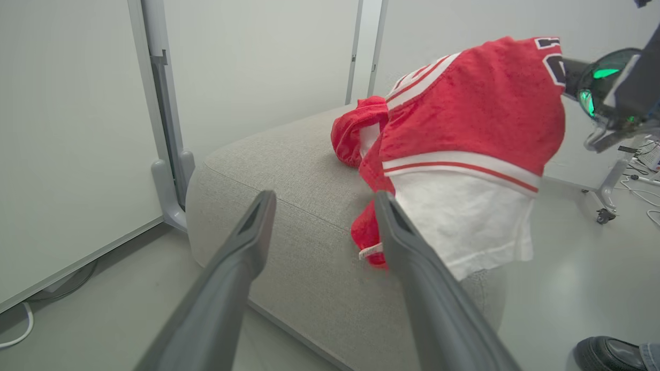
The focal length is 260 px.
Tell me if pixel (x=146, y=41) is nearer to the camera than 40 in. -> yep
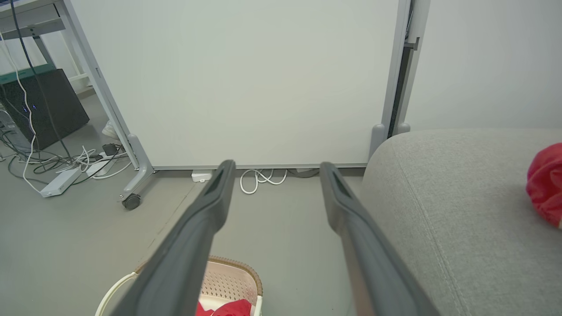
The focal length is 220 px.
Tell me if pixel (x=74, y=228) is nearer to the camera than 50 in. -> yep
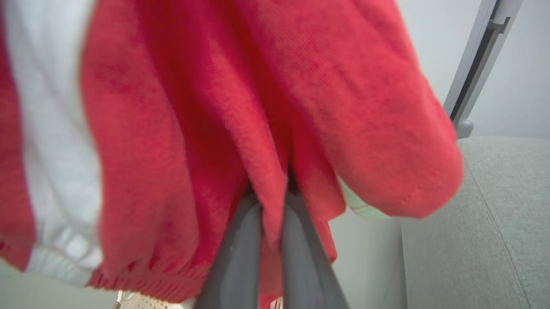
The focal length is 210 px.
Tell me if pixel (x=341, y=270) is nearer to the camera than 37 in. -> yep
